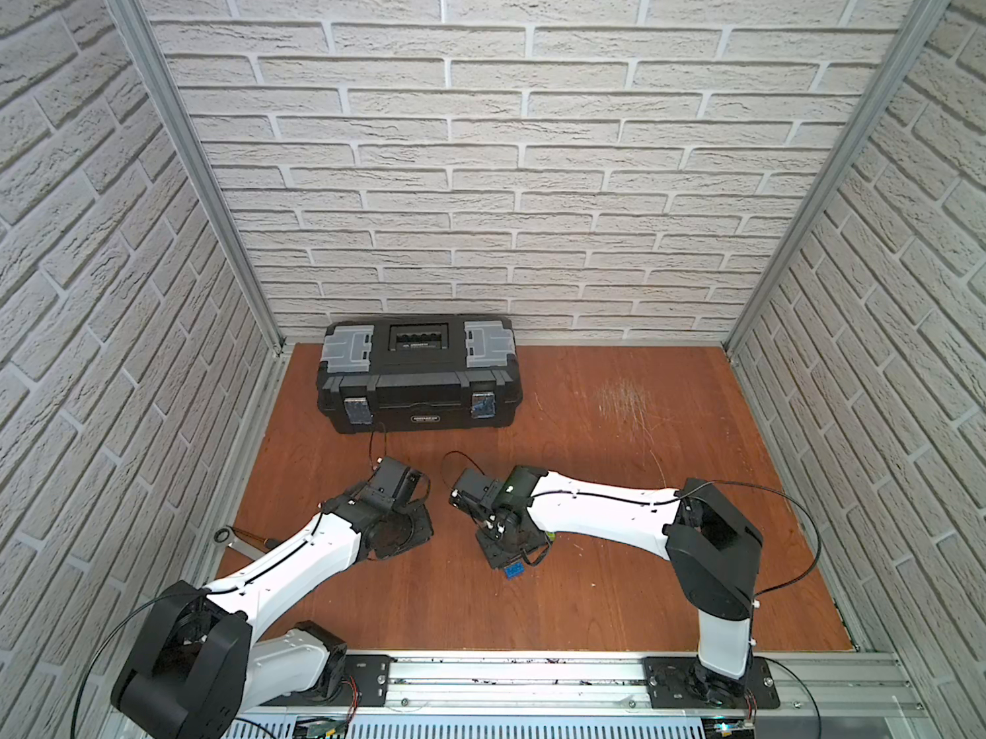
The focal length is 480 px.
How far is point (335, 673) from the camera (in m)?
0.663
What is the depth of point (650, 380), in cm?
116.3
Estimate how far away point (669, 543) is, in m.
0.473
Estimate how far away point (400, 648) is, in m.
0.781
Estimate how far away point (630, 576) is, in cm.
86.9
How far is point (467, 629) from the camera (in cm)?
81.0
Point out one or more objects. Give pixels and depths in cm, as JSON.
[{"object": "black plastic toolbox", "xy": [398, 374], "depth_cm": 93.4}, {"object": "aluminium base rail", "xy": [420, 683], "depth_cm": 76.8}]
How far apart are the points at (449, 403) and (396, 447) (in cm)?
16.4
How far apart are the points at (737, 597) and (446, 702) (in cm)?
49.7
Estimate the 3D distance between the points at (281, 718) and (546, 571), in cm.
47.7
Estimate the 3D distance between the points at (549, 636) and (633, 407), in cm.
53.4
